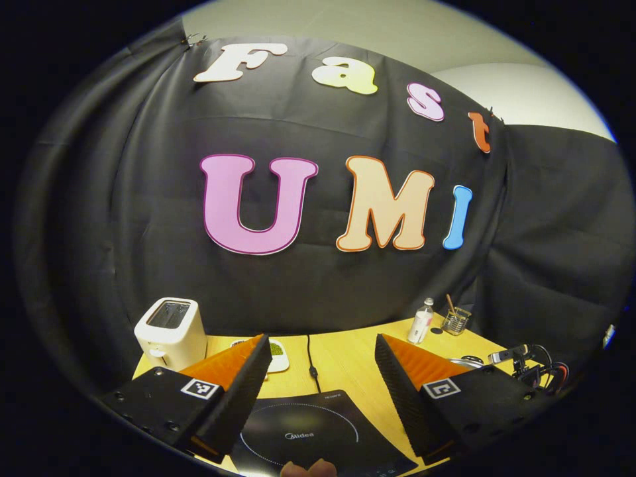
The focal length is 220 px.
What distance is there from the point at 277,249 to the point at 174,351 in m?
0.38

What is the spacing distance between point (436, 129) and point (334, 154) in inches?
18.29

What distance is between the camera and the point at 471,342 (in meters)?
0.52

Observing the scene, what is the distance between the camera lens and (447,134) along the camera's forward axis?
25.04 inches

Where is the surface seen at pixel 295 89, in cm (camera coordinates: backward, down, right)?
(-47.4, -50.0, -7.0)

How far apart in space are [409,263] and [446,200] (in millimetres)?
311

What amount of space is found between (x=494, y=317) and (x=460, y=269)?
18.11 inches

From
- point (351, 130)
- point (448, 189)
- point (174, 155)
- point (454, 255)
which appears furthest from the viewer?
point (454, 255)

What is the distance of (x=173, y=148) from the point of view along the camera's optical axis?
0.43m

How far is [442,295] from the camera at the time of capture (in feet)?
2.51

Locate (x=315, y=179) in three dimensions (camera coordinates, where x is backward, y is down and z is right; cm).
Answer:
(-53.4, -17.4, -0.8)

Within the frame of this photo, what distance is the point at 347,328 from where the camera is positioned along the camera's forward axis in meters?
0.66

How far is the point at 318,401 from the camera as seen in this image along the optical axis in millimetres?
290

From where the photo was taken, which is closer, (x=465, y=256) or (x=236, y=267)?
(x=236, y=267)

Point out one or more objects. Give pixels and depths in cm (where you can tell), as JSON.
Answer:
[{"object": "white toaster", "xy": [171, 331], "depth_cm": 30.0}, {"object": "cooktop", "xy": [303, 430]}]

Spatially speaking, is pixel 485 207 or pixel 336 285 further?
pixel 485 207

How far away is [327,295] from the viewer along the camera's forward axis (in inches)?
24.17

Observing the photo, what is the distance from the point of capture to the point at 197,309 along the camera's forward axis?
0.42 meters
